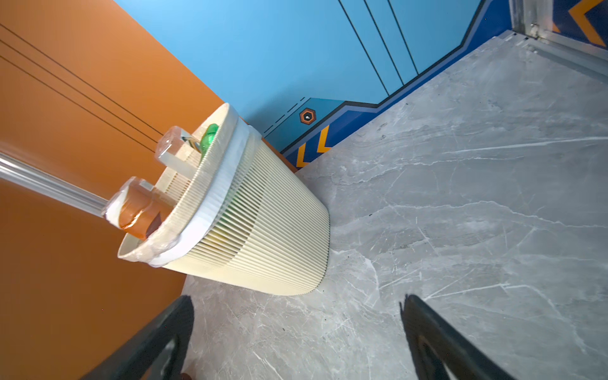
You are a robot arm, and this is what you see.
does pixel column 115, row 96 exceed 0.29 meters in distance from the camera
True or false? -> true
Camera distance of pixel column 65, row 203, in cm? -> approximately 70.0 centimeters
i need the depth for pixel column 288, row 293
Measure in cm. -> approximately 42.0 centimeters
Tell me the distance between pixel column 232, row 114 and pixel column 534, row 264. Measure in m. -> approximately 0.418 meters
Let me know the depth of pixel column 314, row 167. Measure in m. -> approximately 0.622 meters
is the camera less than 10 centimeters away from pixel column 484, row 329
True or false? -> false
